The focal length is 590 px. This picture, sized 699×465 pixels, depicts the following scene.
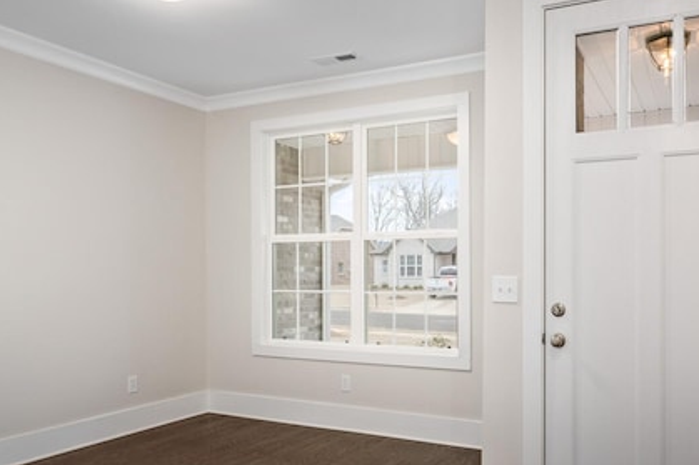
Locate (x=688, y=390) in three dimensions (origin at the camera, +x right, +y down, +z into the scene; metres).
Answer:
(1.40, 0.65, 2.26)

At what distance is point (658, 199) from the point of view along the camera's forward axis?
7.76ft

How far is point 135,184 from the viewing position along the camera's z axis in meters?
4.83

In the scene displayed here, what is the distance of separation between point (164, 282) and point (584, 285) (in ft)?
11.6

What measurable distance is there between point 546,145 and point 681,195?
24.5 inches

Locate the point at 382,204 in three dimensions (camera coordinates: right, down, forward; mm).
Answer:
(272, -215, 4617)

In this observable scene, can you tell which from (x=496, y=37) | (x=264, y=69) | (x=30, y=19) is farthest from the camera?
(x=264, y=69)

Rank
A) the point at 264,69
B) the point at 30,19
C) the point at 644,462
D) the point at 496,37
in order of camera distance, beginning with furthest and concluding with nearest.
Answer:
the point at 264,69, the point at 30,19, the point at 496,37, the point at 644,462

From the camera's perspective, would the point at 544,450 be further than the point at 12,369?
No

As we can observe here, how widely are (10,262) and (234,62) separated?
1.96 m

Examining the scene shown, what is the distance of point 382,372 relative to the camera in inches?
172

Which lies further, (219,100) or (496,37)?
(219,100)

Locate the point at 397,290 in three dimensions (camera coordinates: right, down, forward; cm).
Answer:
(38, 45, 449)

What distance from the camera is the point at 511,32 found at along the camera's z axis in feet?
9.07

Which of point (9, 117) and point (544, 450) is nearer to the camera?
point (544, 450)

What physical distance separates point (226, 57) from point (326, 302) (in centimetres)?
197

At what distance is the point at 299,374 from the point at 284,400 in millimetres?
264

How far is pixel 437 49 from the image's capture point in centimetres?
402

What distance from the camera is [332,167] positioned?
4.89 metres

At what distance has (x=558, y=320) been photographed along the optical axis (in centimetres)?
256

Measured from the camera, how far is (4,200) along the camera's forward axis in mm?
4002

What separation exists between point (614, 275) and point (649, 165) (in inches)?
19.3

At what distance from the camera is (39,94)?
4.24 m
